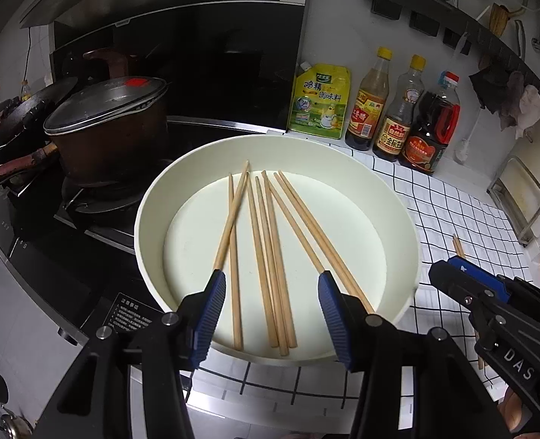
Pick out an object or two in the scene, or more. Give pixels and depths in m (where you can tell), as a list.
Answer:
- yellow seasoning pouch (320,101): 0.475 m
- lidded brown pot (110,129): 0.203 m
- round white tray (148,205): 0.212 m
- metal rack (519,198)

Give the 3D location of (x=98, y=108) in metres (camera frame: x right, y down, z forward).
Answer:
(-0.194, -0.125, 0.187)

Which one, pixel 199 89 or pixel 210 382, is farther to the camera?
pixel 199 89

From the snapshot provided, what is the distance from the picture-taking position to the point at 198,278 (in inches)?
8.69

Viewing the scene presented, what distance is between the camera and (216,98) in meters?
0.473

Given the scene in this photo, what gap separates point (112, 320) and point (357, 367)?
0.250m

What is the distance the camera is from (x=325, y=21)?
0.358m

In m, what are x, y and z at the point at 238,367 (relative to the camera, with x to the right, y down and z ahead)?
(-0.029, 0.138, 0.183)

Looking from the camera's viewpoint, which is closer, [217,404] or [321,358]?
[321,358]

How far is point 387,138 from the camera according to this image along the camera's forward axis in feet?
1.467

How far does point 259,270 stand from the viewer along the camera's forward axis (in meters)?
0.230

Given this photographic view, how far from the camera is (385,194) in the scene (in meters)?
0.269

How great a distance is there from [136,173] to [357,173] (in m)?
0.298

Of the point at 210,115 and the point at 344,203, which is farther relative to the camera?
the point at 210,115

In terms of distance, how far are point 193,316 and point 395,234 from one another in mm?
247

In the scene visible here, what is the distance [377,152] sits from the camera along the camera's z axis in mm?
485

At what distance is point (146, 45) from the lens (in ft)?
1.263

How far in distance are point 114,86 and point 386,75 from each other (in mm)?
487
